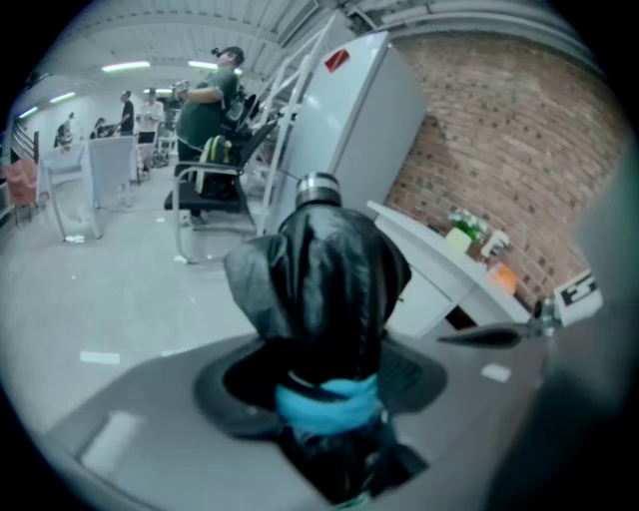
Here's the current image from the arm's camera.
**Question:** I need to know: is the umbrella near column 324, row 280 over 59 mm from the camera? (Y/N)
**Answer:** Y.

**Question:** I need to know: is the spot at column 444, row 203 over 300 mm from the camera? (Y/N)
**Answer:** Y.

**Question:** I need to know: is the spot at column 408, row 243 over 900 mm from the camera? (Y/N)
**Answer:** N.

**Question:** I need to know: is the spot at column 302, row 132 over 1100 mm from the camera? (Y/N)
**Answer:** N.

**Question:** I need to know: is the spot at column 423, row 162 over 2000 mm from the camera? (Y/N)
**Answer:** N.

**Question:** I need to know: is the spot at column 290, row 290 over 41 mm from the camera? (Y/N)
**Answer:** Y.

